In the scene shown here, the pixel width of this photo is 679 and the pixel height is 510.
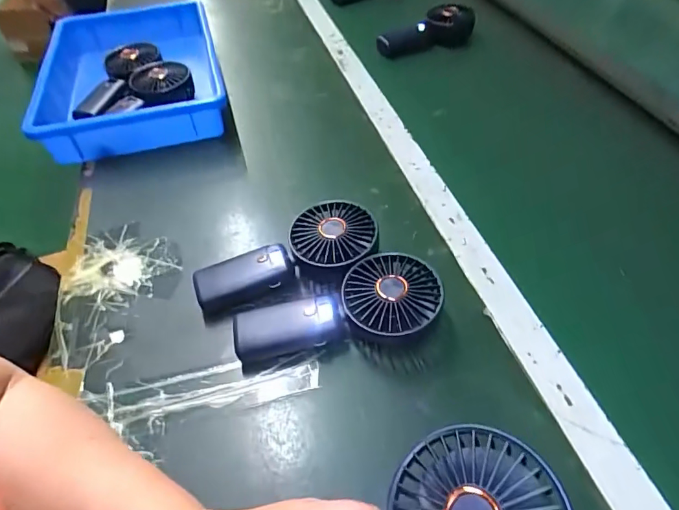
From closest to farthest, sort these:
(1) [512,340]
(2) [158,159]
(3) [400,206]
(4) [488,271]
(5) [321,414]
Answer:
(5) [321,414], (1) [512,340], (4) [488,271], (3) [400,206], (2) [158,159]

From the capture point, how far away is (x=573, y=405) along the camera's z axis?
35.4cm

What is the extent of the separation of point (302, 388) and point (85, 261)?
28.8 centimetres

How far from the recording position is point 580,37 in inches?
49.30

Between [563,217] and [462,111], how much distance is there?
1.631ft

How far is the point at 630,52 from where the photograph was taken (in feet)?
4.051

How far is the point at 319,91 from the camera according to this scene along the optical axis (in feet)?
2.259

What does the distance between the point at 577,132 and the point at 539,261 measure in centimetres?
37.4

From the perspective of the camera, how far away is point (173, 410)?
1.173 ft

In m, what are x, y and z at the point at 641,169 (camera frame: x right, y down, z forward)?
(0.925, -0.260, 1.334)

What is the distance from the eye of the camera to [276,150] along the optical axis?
87.7cm

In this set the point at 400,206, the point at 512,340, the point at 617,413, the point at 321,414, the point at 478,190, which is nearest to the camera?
the point at 321,414

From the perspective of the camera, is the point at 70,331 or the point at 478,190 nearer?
the point at 70,331

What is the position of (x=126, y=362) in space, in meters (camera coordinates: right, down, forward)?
(-0.189, 0.095, 0.387)

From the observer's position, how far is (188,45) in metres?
0.788

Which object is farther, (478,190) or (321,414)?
(478,190)

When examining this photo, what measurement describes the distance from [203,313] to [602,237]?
1246 millimetres

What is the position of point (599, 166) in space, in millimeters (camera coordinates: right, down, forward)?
(735, -250, 1232)

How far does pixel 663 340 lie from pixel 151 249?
143.6cm

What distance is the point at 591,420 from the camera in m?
0.347

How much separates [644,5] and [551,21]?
0.721 ft

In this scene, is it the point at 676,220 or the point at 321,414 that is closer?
the point at 321,414

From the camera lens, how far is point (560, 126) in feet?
3.685
